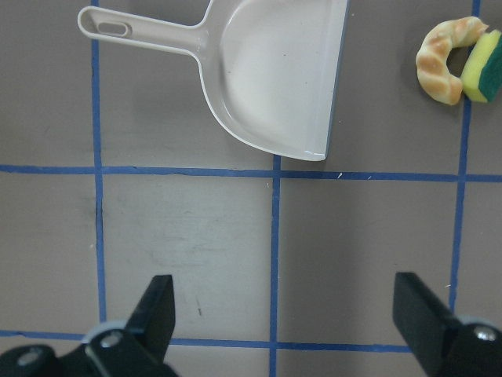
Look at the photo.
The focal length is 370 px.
Give the two-axis move, ignoring depth, that centers the gripper on the dustpan handle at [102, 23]. In meters, please. No need to be exact. Just the number. Positive means left and up.
Answer: (0.19, 0.17)
how far is the dustpan handle in front of gripper along the direction its pointing
In meters, please. No need to be exact. Just the number.
Answer: 0.28
